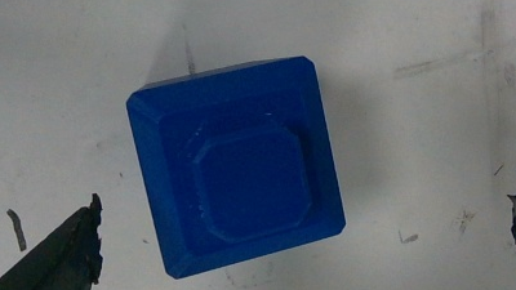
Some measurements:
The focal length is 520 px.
Tell me the sideways distance I'd have to cover to line up with the block at (230, 139). (Unit: centimeters) A rough figure will do. 1 cm left
Tell me the distance from the viewpoint to the block at (230, 139). (Unit: centimeters) A rough figure will do. around 11 cm
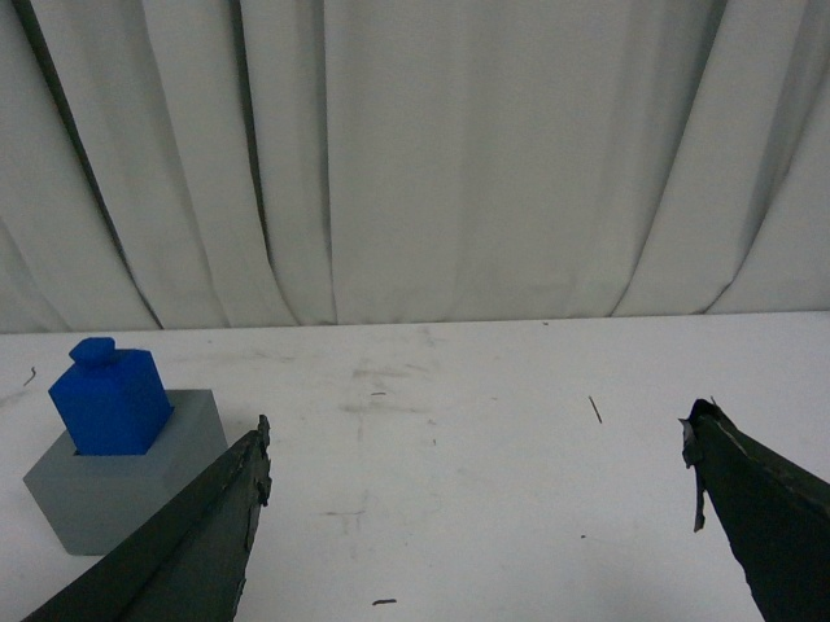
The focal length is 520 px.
Tell me the sideways distance I'd have to cover to line up with the block at (110, 401). (Unit: centimeters) A rough figure will do. 19 cm left
Tell me the distance from the viewpoint to the block at (110, 401). (Unit: centimeters) A rough figure will do. around 31 cm
